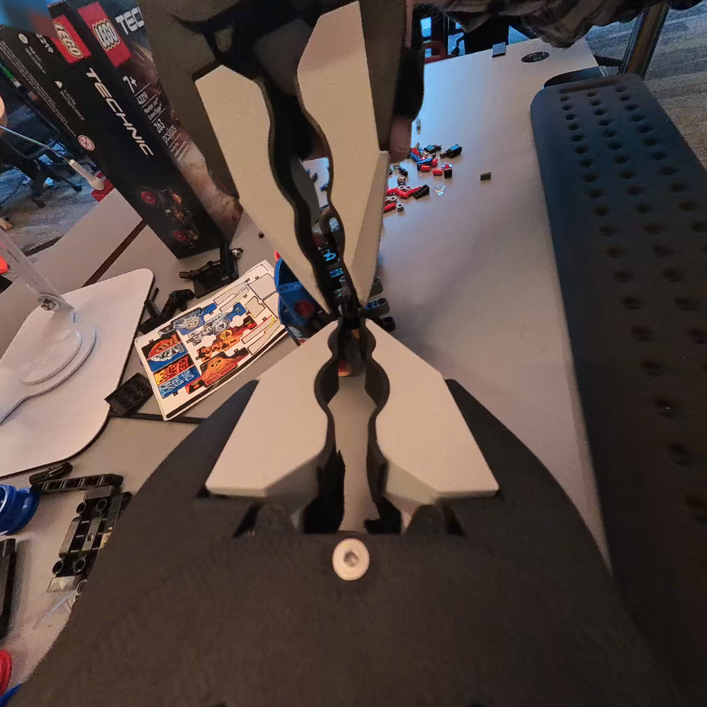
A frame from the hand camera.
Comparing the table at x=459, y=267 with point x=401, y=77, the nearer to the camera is point x=401, y=77.
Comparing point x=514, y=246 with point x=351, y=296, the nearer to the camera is point x=351, y=296.
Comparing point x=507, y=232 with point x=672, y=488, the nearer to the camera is point x=672, y=488.
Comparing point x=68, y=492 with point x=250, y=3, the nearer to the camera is point x=250, y=3.
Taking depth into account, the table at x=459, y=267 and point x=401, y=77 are 154 millimeters apart.
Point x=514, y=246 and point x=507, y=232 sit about 19 millimeters from each other.
